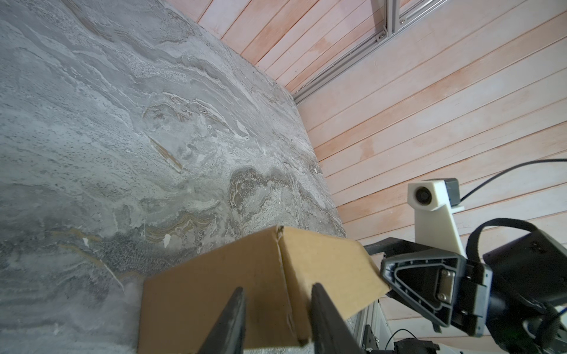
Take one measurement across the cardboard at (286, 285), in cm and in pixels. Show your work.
True size ≈ 21.2 cm
Edges: (142, 296), (380, 279)
Size in pixels = √((380 − 142)² + (296 − 279)²) = 239 px
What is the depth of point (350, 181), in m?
0.751
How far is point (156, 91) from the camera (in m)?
0.257
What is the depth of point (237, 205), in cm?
30.3
